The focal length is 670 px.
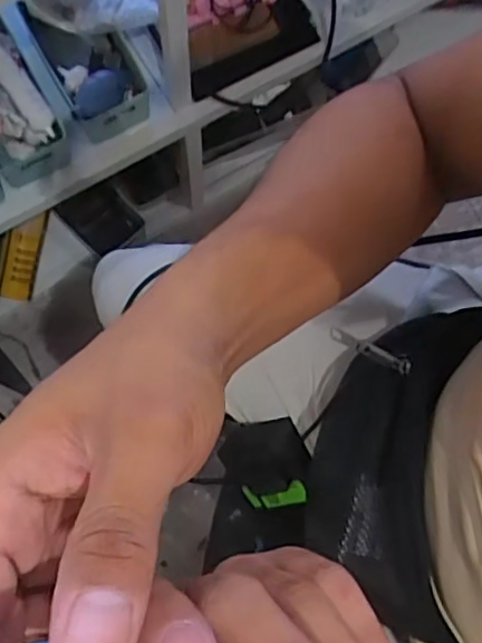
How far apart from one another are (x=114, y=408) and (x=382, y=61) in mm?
1205

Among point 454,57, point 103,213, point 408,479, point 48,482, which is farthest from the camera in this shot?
point 103,213

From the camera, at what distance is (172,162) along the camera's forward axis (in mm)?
1135

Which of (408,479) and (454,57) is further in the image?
(408,479)

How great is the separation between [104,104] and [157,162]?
26.5cm

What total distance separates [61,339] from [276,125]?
0.532 meters

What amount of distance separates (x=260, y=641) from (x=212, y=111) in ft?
2.825

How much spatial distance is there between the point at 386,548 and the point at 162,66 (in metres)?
0.736

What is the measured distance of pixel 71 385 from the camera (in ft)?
0.679

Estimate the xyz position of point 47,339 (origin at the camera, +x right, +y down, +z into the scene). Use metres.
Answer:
(-0.344, 0.033, 1.173)

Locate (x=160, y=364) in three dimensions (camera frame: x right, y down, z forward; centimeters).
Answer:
(-2.6, 1.4, 20.9)

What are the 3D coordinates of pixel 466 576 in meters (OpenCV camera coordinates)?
(0.130, 0.147, 0.388)

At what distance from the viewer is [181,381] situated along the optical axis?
205 millimetres

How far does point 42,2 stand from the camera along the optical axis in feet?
2.869

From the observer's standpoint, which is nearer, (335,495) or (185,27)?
(335,495)

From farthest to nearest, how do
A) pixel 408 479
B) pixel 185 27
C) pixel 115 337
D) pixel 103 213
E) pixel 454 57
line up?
pixel 103 213, pixel 185 27, pixel 408 479, pixel 454 57, pixel 115 337

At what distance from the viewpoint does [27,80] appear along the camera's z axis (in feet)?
2.892

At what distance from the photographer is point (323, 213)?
324 mm

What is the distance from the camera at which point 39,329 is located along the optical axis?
3.812 feet

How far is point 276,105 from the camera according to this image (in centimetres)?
112.0

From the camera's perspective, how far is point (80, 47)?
0.893 metres

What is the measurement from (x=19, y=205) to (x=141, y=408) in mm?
766
